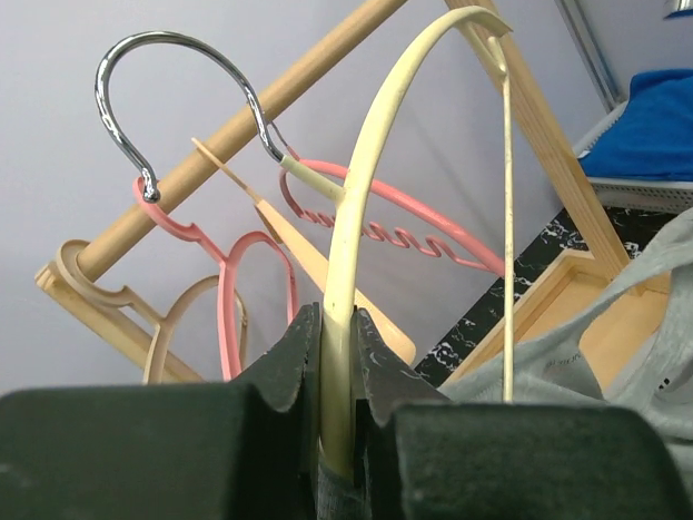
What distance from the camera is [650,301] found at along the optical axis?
638 millimetres

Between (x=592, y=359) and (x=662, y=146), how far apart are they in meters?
0.374

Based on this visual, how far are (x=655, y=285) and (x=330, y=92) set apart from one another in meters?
0.579

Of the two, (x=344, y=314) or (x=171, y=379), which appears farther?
(x=171, y=379)

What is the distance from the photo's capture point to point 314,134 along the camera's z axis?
715 millimetres

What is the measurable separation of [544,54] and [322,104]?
1.564 ft

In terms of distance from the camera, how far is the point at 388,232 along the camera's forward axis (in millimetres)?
797

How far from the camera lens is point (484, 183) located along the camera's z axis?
2.808ft

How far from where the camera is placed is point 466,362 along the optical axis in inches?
28.44

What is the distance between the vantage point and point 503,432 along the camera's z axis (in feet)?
0.107

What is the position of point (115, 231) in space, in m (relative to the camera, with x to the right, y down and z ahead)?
(-0.215, -0.027, 0.399)

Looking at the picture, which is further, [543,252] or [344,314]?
[543,252]

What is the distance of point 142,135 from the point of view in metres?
0.623

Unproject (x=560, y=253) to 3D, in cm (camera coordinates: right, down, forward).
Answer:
(42.0, -1.3, 84.9)

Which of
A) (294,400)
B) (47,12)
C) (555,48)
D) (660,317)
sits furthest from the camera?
(555,48)

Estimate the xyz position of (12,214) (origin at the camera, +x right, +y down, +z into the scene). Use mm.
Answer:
(-457, -62, 586)

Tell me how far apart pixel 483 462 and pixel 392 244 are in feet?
2.538

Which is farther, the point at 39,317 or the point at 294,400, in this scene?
the point at 39,317

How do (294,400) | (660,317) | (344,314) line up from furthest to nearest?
(660,317) → (344,314) → (294,400)

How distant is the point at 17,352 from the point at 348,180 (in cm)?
68.5

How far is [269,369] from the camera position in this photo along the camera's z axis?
0.089 metres

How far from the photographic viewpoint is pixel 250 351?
2.446 ft

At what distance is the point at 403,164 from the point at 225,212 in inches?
12.77
